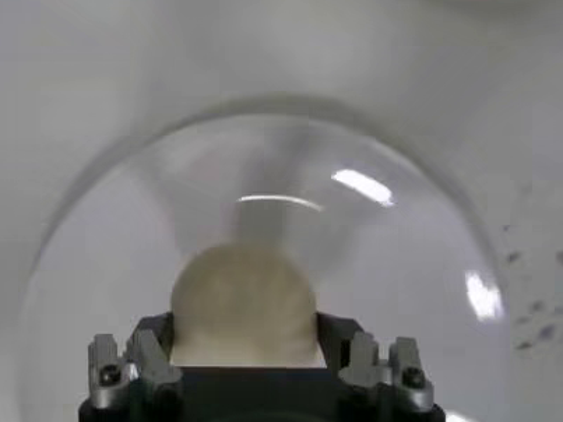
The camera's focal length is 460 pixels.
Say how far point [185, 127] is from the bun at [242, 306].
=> Approximately 14.2 cm
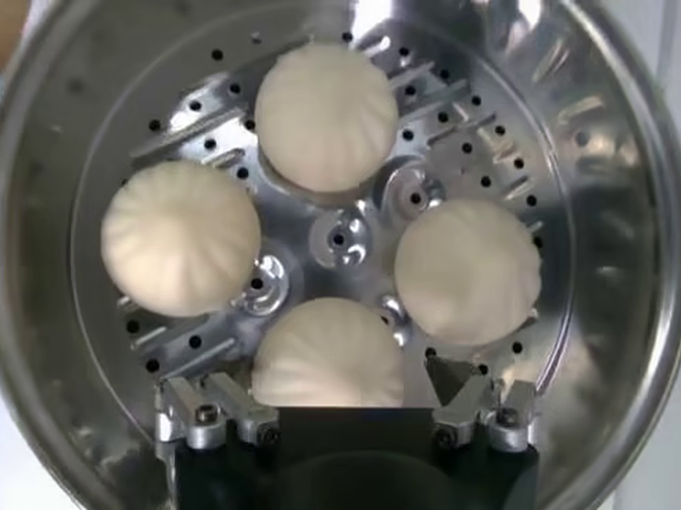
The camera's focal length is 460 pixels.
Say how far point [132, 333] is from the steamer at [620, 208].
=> Approximately 25.2 cm
